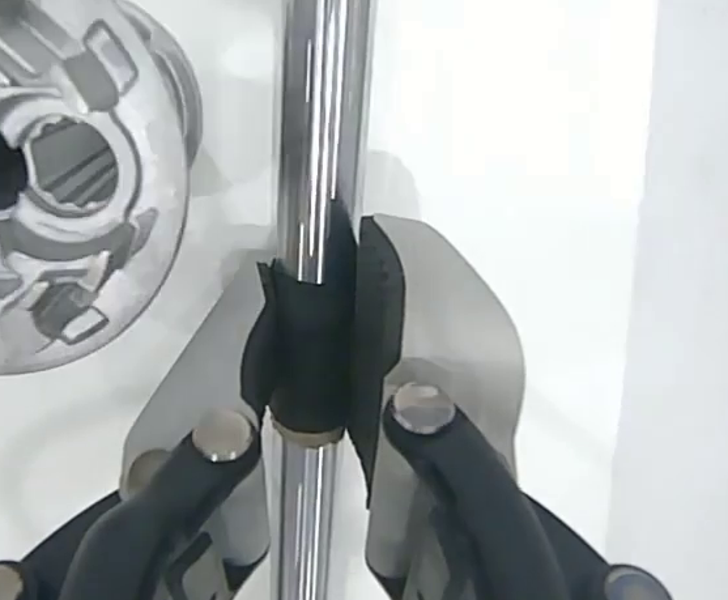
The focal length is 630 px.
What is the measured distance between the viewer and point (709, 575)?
0.969 meters

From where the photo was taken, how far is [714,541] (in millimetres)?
939

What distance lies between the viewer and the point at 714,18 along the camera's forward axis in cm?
66.4

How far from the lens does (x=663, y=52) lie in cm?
68.0

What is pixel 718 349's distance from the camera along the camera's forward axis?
31.93 inches

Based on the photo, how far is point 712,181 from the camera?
731 millimetres

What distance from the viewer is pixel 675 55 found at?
0.680m

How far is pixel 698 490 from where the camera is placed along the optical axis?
89.6 cm
